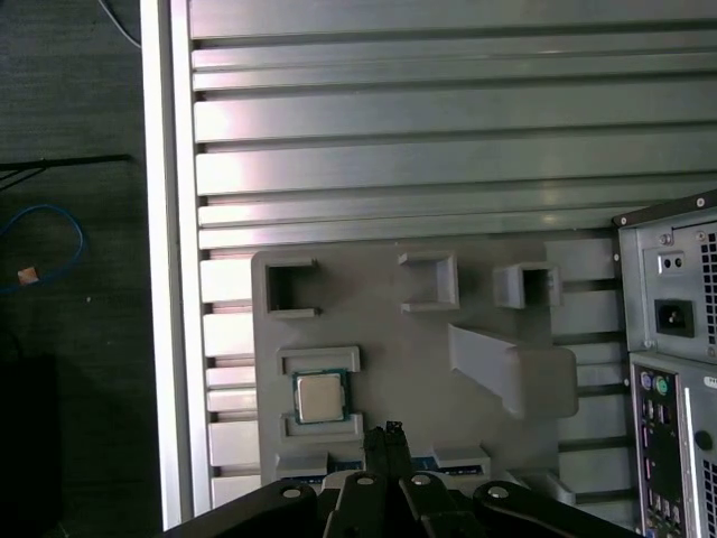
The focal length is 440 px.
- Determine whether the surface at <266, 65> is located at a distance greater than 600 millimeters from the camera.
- No
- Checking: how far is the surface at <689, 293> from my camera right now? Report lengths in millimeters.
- 284 millimeters
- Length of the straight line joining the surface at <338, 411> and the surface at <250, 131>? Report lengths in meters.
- 0.216 meters
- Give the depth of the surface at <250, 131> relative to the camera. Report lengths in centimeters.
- 33.4 centimeters
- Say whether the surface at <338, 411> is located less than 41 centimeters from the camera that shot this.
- Yes
